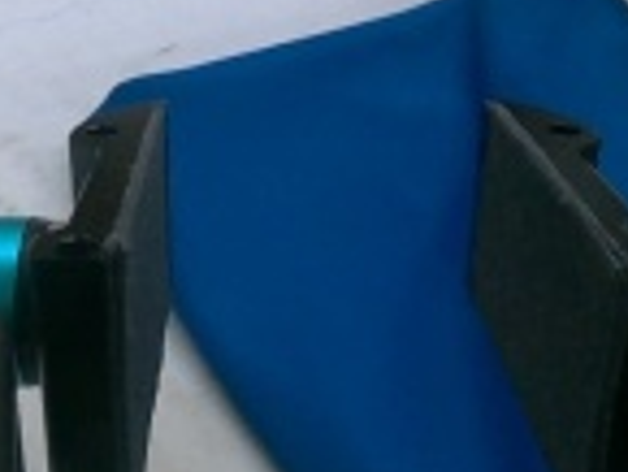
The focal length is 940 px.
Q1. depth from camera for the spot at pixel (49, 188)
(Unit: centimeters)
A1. The spot at pixel (49, 188) sits about 20.9 centimeters away.

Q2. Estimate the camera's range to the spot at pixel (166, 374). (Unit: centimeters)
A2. The camera is 18.7 centimeters from the spot at pixel (166, 374).

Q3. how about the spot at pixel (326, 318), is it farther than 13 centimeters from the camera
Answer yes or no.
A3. Yes.

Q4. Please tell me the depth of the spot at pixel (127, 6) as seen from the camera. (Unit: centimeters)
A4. 25.6 centimeters or so.

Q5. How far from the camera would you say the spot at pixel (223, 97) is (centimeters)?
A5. The depth is 22.8 centimeters.

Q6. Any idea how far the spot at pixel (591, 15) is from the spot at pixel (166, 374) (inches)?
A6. Approximately 7.4 inches.

